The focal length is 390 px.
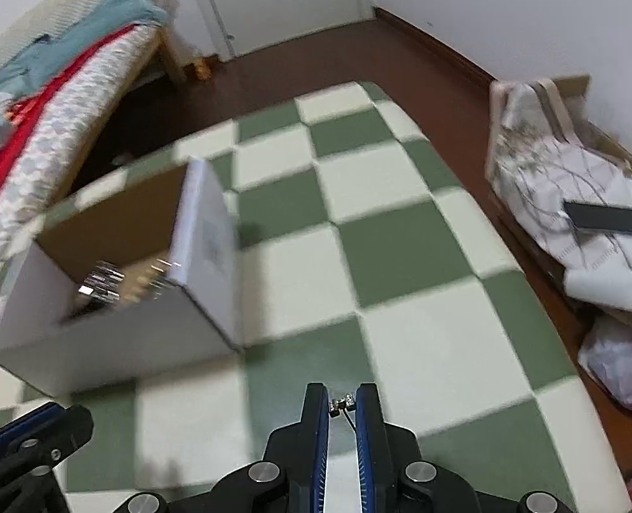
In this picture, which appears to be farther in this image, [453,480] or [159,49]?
[159,49]

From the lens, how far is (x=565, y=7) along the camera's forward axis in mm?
601

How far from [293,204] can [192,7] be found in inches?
81.09

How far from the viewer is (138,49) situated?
1266mm

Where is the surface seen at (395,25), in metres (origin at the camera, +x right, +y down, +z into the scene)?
(0.386, -1.215, 1.751)

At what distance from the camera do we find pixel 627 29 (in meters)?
0.460

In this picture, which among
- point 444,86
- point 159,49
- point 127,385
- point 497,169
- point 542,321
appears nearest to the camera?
point 542,321

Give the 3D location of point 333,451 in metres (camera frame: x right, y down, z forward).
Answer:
(0.008, 0.094, 0.173)

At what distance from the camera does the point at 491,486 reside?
0.140m

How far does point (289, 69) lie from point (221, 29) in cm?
61.9

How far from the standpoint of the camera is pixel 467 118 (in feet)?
3.582

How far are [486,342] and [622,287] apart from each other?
364 mm

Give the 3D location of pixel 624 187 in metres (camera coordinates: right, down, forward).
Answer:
(0.531, -0.137, 0.520)

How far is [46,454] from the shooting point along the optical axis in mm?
115

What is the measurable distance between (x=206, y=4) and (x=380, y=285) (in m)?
2.159

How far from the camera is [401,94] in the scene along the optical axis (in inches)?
49.61

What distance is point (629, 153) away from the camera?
0.573 metres

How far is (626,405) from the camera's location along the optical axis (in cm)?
43.1

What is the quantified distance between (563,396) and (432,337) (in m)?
0.078

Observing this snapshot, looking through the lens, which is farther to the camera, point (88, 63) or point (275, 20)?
point (275, 20)

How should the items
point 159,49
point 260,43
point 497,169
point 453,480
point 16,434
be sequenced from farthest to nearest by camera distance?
point 260,43, point 159,49, point 497,169, point 16,434, point 453,480

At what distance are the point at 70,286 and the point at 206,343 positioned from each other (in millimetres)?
186

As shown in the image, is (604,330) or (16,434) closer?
(16,434)
